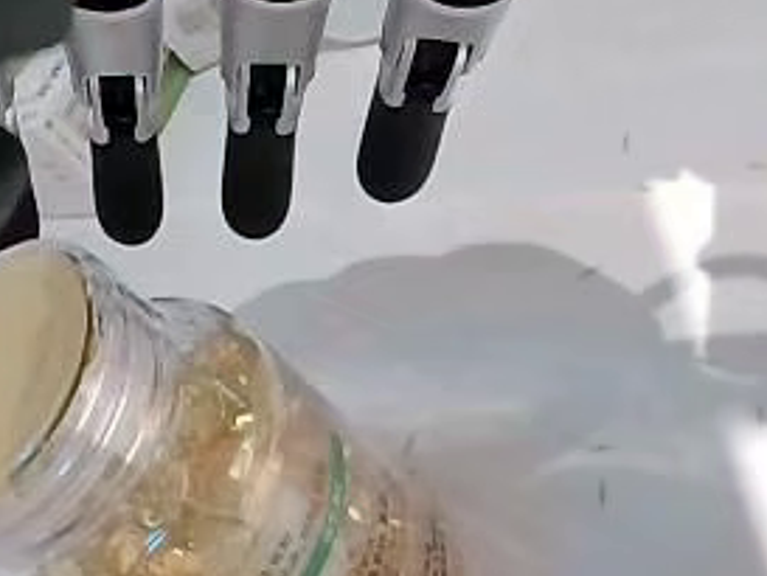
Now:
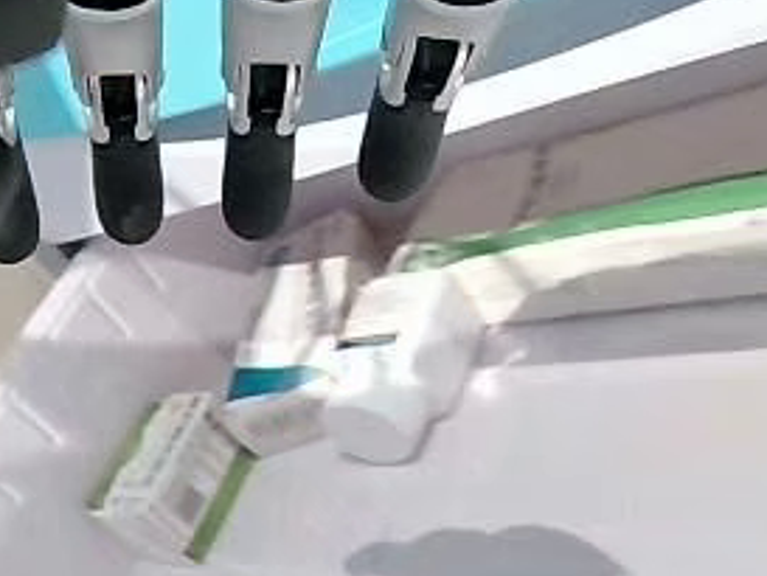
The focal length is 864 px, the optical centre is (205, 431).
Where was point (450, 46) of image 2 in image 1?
on the gripper
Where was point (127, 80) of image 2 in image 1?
on the gripper
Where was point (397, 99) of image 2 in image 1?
on the gripper
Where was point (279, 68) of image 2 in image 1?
on the gripper
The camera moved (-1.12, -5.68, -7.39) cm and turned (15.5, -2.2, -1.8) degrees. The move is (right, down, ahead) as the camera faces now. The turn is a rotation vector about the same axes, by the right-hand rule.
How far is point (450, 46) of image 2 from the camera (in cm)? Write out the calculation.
Match in image 1: it moves with the camera, so can't triangulate
Depth ≈ 11.1 cm
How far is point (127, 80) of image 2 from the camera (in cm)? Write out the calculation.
Match in image 1: it moves with the camera, so can't triangulate
Depth ≈ 11.8 cm
